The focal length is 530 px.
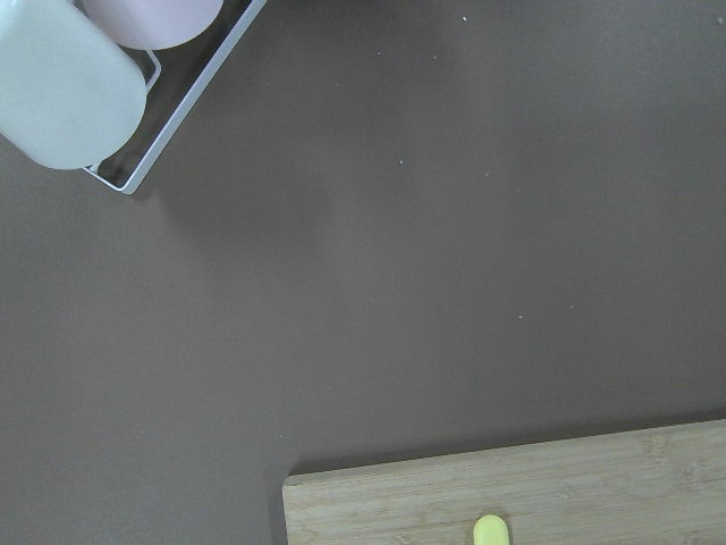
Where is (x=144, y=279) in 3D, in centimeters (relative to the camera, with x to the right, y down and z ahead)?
(-14.9, 0.3, 35.9)

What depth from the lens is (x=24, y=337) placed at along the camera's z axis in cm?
35.7

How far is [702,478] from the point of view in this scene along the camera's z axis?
1.105 feet

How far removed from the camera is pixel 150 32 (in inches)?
10.50

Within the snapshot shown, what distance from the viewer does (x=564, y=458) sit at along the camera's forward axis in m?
0.335

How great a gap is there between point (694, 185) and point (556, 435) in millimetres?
196

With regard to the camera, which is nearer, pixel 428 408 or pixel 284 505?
pixel 284 505

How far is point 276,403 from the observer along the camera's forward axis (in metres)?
0.355

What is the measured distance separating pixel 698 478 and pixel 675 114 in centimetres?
24.4

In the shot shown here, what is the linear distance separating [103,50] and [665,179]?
352mm

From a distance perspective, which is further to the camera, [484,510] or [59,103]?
[484,510]

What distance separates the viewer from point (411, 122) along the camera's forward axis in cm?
36.4

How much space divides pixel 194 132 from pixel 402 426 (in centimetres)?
24.6

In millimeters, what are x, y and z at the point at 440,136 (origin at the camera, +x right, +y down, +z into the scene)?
(53, -96, 363)

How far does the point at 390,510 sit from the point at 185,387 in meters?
0.156

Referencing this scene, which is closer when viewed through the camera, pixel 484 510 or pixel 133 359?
pixel 484 510

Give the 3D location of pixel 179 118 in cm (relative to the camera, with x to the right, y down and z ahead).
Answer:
(-12.5, -10.7, 36.0)

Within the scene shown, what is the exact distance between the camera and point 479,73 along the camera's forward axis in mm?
365

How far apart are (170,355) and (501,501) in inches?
9.19

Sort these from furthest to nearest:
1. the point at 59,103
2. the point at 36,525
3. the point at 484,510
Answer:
the point at 36,525, the point at 484,510, the point at 59,103

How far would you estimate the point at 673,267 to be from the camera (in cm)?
36.0

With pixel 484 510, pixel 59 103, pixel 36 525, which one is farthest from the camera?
pixel 36 525

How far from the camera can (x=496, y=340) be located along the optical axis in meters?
0.358
